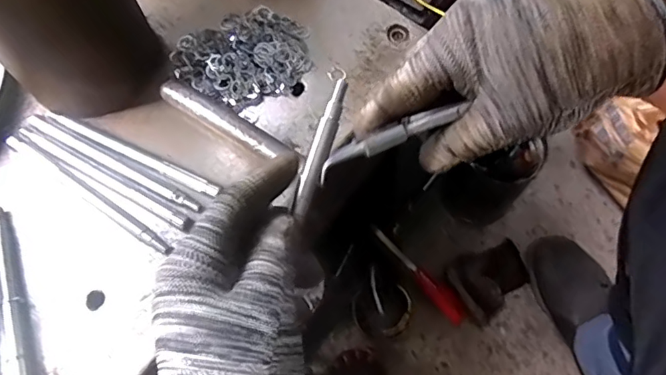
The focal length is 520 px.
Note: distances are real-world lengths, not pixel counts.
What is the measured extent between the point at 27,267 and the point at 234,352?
23.7cm

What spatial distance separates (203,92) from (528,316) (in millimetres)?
604

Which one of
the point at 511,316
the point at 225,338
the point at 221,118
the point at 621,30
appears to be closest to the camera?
the point at 225,338

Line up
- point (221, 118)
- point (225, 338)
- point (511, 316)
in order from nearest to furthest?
point (225, 338) → point (221, 118) → point (511, 316)

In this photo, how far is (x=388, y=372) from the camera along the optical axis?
751 mm

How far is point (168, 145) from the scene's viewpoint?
41.7 cm

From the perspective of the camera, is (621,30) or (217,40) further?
(217,40)

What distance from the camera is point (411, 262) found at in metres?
0.788

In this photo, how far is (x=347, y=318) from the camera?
0.780 metres

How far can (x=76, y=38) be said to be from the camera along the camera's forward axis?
36.5cm

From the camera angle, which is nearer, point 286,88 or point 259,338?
point 259,338

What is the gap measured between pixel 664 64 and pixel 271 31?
0.300m

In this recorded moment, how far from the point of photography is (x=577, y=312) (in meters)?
0.707

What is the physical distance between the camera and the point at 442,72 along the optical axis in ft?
0.910

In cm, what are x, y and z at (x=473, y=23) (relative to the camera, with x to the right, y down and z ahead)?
(7.3, -8.5, 26.8)

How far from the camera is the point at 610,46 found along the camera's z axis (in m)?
0.253

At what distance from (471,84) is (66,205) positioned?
30.7cm

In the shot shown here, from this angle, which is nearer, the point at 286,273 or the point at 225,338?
the point at 225,338

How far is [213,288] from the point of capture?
0.789 feet

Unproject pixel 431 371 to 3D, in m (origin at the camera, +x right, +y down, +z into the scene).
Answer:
(0.144, 0.270, 0.760)

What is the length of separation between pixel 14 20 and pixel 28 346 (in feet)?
0.707

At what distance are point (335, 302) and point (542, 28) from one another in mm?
588

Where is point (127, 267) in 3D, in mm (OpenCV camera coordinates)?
(-150, 59, 378)
